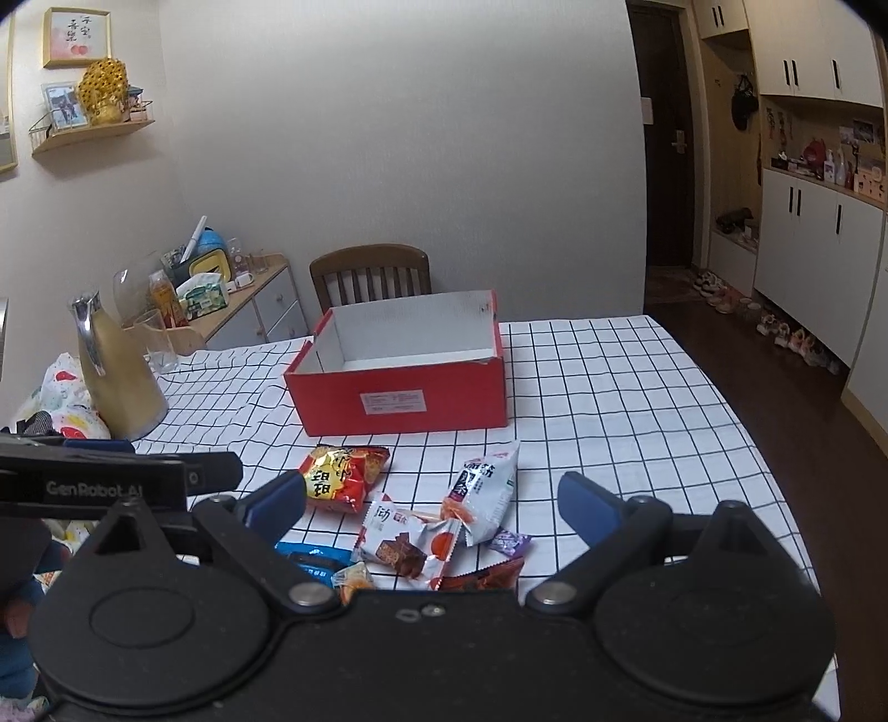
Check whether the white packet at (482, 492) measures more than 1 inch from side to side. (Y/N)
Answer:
Y
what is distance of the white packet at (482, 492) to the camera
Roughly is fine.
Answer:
16 inches
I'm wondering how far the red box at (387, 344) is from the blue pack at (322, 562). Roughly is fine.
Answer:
16 inches
